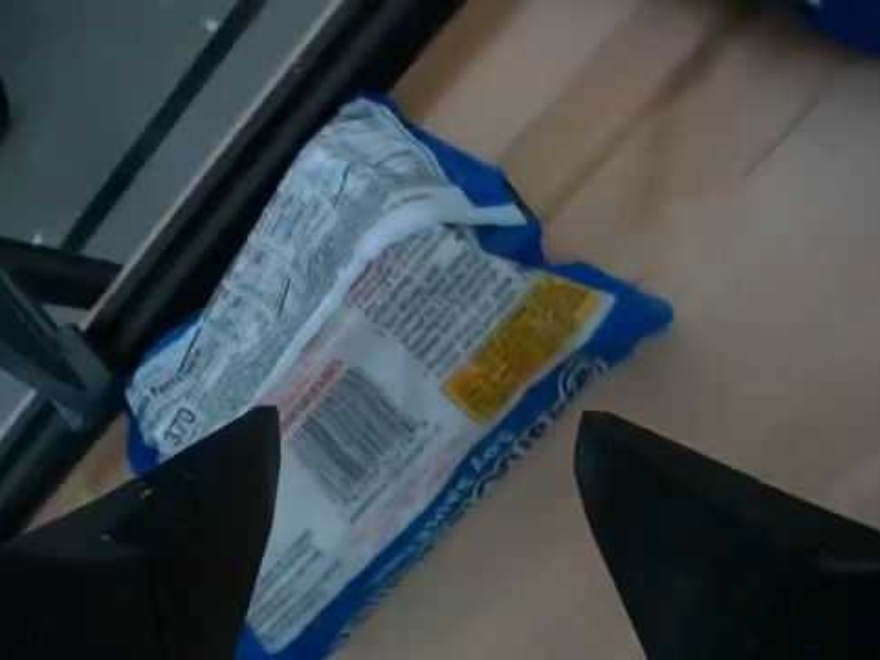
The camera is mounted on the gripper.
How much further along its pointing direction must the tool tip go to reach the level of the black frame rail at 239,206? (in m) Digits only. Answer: 0.082
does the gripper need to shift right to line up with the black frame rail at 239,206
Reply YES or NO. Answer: NO.
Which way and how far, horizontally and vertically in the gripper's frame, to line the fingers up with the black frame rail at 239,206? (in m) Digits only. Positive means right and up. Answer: [-0.053, 0.031]
